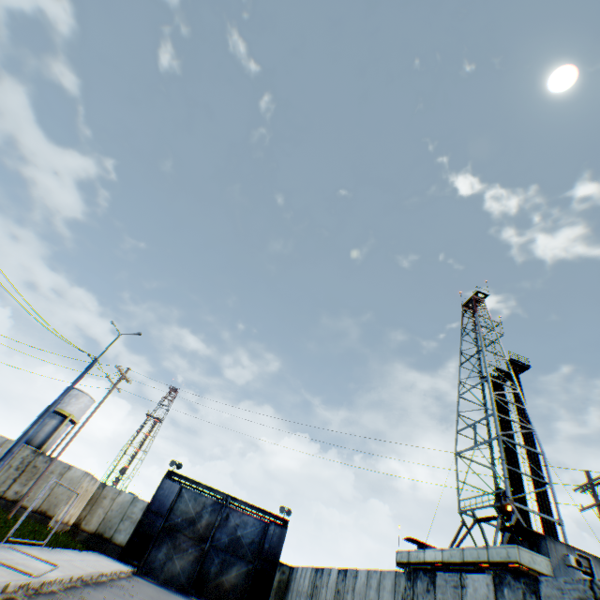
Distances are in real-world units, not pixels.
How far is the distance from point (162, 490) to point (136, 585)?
360 inches

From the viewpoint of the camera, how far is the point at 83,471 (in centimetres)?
2133

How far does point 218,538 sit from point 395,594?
18.3 meters

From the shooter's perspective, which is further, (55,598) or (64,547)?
(64,547)

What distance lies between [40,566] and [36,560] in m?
1.02

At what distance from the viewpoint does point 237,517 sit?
24484mm

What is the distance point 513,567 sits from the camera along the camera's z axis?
51.3ft

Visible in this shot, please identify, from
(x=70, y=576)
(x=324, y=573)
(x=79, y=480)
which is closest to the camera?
(x=70, y=576)

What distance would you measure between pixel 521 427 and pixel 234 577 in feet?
88.4

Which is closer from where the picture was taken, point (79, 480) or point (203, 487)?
point (79, 480)

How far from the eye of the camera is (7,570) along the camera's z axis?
25.6 ft

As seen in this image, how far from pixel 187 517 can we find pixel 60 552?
11327 mm

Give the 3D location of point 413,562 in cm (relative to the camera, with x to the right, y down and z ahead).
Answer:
(872, 2013, 2297)

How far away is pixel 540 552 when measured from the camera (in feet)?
54.1

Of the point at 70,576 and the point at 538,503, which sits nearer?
the point at 70,576

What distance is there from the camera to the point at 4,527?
1363 centimetres

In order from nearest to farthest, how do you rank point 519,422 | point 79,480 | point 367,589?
point 367,589 → point 79,480 → point 519,422

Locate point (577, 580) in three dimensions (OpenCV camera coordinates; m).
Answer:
(5.18, 5.25, 5.61)

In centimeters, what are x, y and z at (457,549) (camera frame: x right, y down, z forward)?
(1022, 1627, 1953)

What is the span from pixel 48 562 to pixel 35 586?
353 centimetres

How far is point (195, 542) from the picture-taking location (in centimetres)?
2292

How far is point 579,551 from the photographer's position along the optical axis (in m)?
16.6

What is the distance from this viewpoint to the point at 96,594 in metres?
10.3
